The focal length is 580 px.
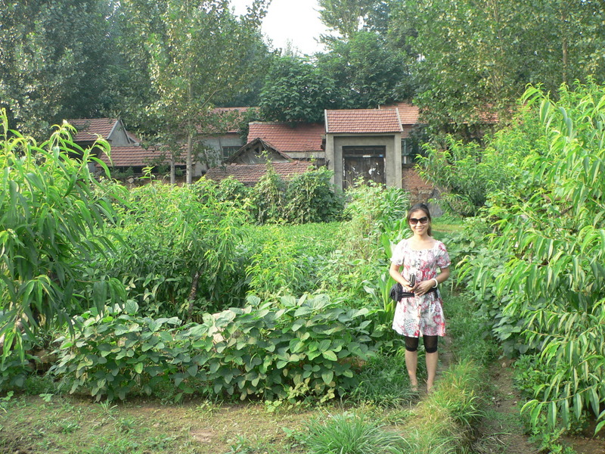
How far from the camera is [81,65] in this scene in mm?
28875

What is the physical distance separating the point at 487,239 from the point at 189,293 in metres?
4.28

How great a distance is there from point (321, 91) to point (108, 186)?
27.8m

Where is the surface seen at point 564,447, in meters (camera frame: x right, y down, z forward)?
(1.65, 1.38, 3.65)

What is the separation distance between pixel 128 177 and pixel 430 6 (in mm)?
15574

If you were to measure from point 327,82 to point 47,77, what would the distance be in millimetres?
13749

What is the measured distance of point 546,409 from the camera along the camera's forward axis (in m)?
3.94

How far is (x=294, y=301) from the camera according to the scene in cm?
452

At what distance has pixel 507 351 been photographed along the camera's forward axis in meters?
5.01

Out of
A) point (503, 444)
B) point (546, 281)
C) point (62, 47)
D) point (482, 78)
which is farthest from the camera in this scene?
point (62, 47)

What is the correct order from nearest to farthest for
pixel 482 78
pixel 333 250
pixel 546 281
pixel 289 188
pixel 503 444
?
1. pixel 546 281
2. pixel 503 444
3. pixel 333 250
4. pixel 289 188
5. pixel 482 78

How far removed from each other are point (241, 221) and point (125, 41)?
1040 inches

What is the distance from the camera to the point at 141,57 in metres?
29.6

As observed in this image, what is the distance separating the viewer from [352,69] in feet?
114

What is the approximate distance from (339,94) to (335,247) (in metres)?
23.5

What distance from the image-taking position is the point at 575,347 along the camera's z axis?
3133mm

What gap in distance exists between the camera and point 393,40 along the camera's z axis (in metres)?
38.0

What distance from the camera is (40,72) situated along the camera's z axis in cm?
2512

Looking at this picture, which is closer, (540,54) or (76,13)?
(540,54)

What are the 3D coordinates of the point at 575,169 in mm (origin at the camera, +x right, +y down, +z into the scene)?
(1473, -309, 3139)

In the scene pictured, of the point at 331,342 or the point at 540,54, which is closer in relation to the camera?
the point at 331,342

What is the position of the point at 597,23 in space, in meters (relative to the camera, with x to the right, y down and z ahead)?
(9.15, -6.33, 18.05)

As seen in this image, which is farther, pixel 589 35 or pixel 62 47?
pixel 62 47
